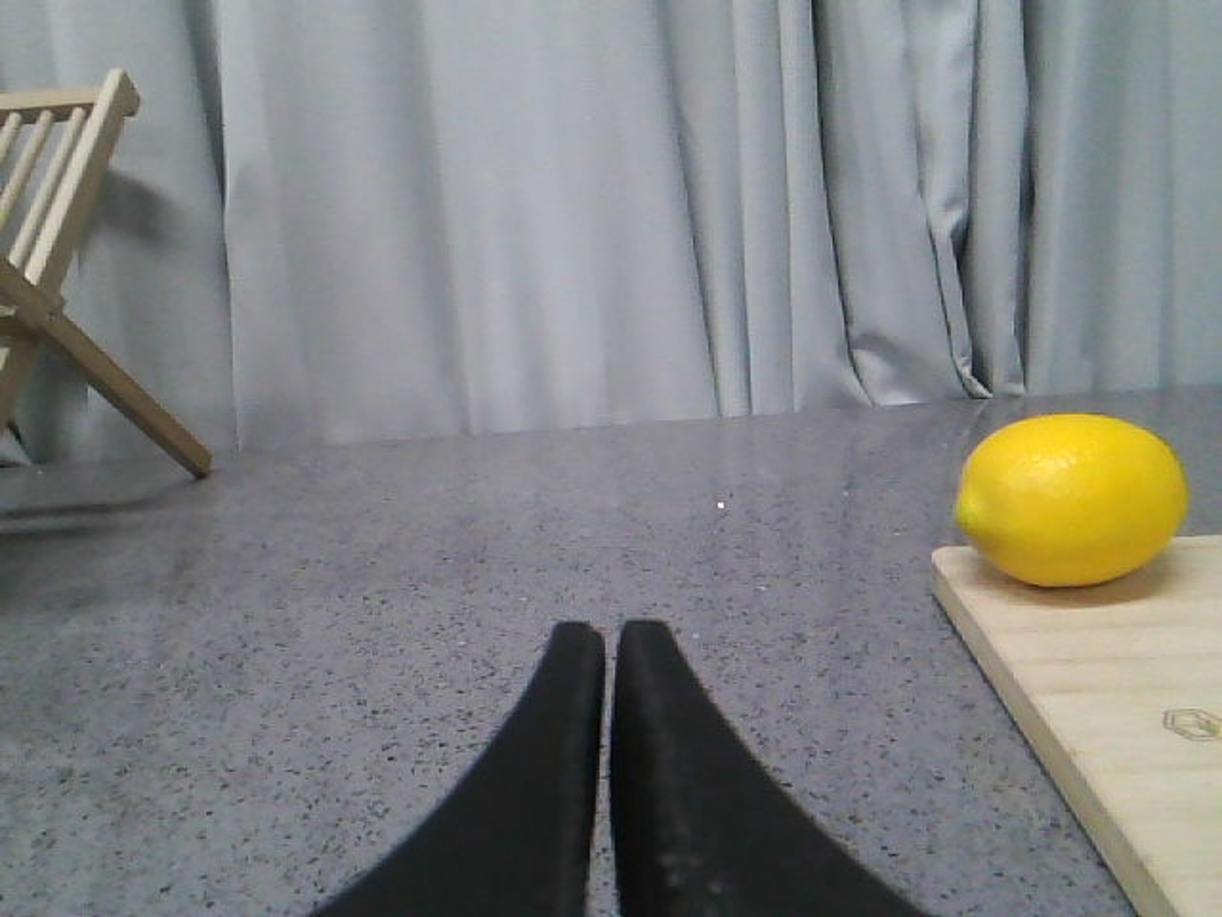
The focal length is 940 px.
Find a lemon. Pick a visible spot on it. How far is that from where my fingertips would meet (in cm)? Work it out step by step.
Where the fingertips would meet: pixel (608, 687), depth ≈ 11.6 cm
Lemon: pixel (1070, 497), depth ≈ 33.2 cm
Forward = object depth − fingertip depth = 33.2 − 11.6 = 21.6 cm
Right of the fingertips ≈ 16.1 cm
Down from the fingertips ≈ -0.6 cm
Distance = √(forward² + right² + down²) = √(21.6² + 16.1² + (-0.6)²) = 26.9 cm
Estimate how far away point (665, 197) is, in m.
0.695
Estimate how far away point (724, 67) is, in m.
0.676
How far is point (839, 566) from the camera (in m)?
0.446
